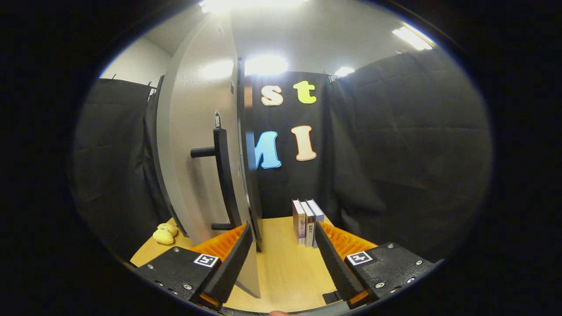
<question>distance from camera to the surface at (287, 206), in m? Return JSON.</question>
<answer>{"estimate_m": 1.203}</answer>
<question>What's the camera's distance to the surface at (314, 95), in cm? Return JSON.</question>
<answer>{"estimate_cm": 118.4}</answer>
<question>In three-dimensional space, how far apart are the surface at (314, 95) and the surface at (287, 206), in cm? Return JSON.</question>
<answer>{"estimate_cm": 117.3}</answer>
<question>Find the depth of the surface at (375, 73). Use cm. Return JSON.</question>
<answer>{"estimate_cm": 67.2}</answer>
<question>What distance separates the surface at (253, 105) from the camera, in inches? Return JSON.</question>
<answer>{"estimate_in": 43.0}</answer>
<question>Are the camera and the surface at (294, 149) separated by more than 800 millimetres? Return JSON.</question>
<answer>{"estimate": true}</answer>
